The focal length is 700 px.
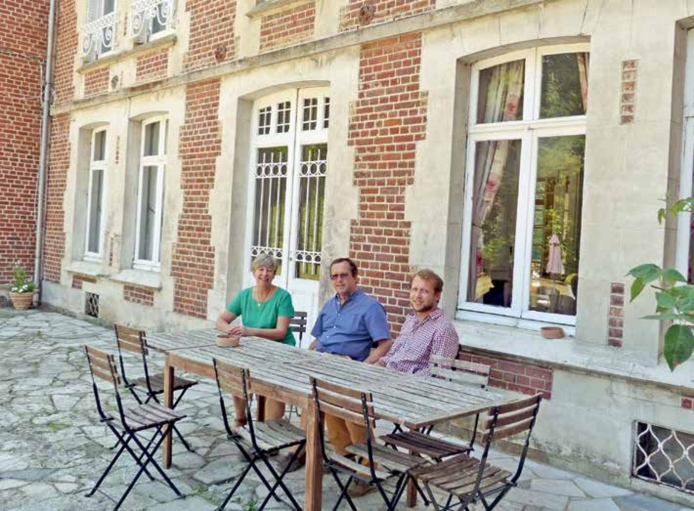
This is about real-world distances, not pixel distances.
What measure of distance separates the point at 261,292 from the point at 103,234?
6.17 meters

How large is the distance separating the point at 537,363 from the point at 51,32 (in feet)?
36.3

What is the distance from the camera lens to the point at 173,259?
918 centimetres

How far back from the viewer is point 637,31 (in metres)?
4.78

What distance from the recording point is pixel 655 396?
454cm

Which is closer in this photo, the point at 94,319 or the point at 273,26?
the point at 273,26

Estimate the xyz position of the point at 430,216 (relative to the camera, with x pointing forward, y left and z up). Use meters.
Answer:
(6.00, -0.72, 0.34)

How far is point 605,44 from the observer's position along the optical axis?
16.2 feet

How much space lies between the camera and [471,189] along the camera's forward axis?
19.8 feet

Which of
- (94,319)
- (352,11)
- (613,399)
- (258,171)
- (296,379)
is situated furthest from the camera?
(94,319)

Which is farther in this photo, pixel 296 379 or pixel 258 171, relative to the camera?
pixel 258 171

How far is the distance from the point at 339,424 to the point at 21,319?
881cm

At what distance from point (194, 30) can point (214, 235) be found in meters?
2.76

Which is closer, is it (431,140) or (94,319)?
(431,140)

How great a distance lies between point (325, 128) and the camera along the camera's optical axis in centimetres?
753

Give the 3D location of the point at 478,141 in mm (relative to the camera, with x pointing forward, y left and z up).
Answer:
(6008, -1121, 978)

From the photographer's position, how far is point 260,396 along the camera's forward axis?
4.71 meters

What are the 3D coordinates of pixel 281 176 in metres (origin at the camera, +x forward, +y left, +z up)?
(8.08, 0.75, 0.91)

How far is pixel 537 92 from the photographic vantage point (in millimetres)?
5598

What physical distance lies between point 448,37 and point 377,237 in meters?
1.85

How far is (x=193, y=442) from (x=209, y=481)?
816 mm

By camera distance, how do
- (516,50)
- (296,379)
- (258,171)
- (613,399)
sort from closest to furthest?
(296,379)
(613,399)
(516,50)
(258,171)

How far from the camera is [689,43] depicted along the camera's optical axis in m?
4.78
